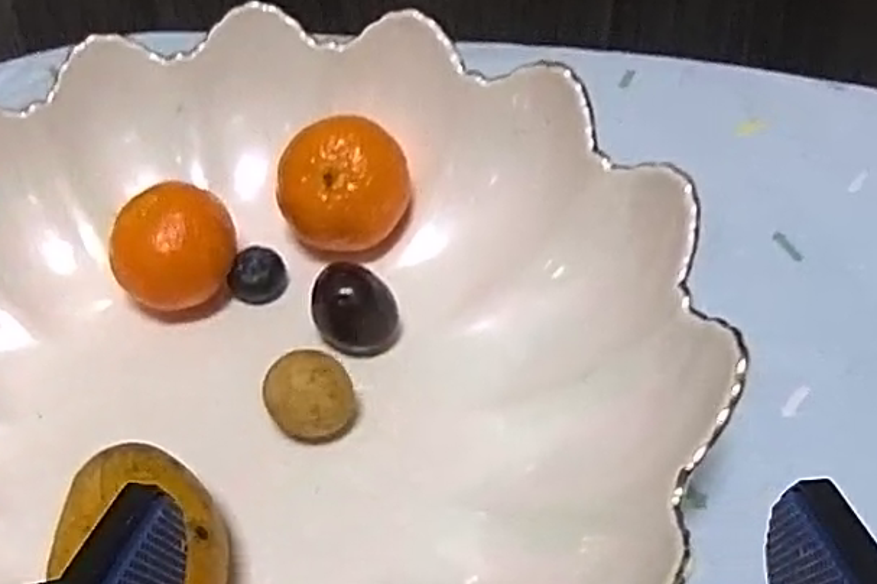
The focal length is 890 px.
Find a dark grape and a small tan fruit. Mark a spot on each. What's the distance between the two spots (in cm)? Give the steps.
Dark grape: at (356, 307), depth ≈ 27.5 cm
Small tan fruit: at (308, 398), depth ≈ 25.4 cm
Gap across the image ≈ 2.8 cm
Depth gap = 27.5 - 25.4 = 2.1 cm
Distance = sqrt(gap across the image^2 + depth gap^2) = sqrt(2.8^2 + 2.1^2) = 3.5 cm
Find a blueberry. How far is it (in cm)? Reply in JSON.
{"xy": [257, 278], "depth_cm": 29.8}
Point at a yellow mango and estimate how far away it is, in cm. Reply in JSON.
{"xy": [211, 564], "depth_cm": 20.9}
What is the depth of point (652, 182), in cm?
25.7
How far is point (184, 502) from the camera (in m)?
0.216
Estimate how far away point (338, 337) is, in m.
0.279
